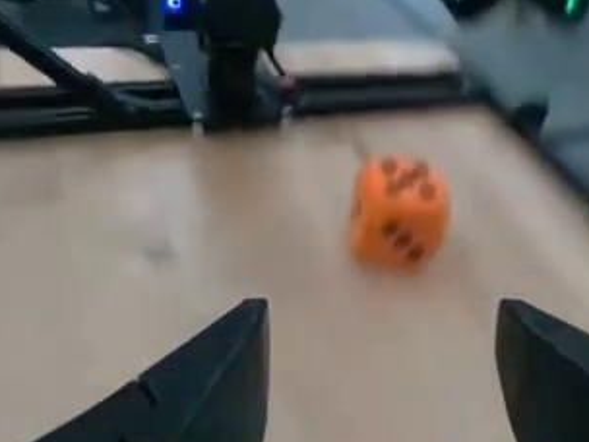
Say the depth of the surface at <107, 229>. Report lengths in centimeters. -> Approximately 59.8 centimeters.
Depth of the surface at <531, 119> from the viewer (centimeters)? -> Approximately 84.0 centimeters.
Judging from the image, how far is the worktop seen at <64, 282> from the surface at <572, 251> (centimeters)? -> Approximately 51.1 centimeters.
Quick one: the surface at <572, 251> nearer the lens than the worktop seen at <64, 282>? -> No.
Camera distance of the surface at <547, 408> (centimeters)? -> Approximately 8.6 centimeters.
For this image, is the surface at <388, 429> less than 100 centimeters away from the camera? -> Yes.
